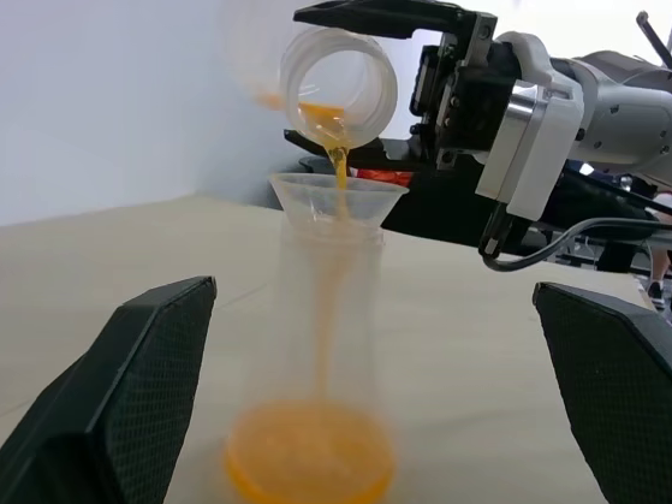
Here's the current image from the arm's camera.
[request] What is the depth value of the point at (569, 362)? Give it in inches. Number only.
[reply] 3.3
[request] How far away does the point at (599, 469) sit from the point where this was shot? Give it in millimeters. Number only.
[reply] 75
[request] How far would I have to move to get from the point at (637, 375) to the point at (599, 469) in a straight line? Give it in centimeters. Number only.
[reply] 2.0
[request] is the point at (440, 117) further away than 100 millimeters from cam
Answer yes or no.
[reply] yes
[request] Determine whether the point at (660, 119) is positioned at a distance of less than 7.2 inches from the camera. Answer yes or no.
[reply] no
